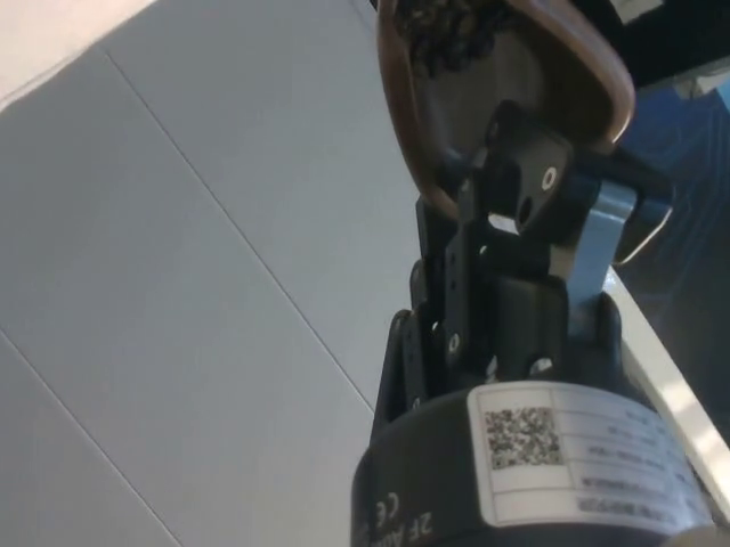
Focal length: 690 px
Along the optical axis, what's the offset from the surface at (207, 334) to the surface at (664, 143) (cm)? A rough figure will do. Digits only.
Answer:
150
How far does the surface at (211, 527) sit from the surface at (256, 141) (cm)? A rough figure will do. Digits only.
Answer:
65
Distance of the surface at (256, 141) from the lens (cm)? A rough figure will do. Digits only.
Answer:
116
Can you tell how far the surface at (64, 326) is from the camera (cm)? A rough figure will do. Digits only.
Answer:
113
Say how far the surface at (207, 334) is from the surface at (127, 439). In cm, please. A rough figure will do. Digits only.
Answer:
21
